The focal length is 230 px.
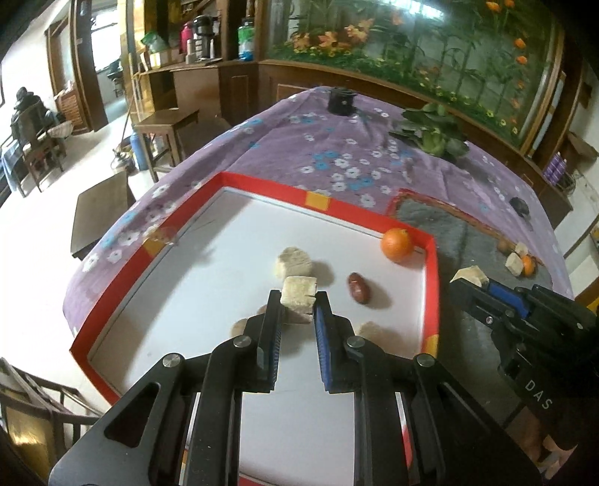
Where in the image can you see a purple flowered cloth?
[337, 149]

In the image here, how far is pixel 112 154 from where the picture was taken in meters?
1.61

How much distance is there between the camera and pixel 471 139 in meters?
0.98

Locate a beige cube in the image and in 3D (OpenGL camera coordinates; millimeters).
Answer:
(300, 291), at (2, -23, -110)

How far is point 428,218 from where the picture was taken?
0.901 ft

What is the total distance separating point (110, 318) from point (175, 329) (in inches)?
2.66

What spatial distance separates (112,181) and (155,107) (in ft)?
4.21

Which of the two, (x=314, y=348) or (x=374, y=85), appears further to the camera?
(x=374, y=85)

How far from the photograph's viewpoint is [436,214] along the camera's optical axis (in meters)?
0.28

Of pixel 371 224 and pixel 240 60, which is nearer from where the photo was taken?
pixel 371 224

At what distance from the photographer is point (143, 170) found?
1.45 metres

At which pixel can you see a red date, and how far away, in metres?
(357, 287), 0.186 metres

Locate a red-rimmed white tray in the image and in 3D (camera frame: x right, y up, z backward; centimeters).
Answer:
[330, 202], at (3.6, 4.5, -24.2)

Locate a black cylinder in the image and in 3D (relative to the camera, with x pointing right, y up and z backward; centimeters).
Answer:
[341,98], at (10.3, 33.5, -44.9)

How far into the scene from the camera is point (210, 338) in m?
0.16

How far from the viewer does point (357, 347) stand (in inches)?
2.94

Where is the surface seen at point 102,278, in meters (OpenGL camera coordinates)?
(-0.203, -0.036, -0.176)

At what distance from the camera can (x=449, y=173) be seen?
374mm

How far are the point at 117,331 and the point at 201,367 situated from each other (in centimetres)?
14.8

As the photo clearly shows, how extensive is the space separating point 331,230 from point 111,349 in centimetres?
24.8

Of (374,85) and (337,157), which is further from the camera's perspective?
(374,85)

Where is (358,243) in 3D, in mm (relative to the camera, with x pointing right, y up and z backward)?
(65, 1, -235)
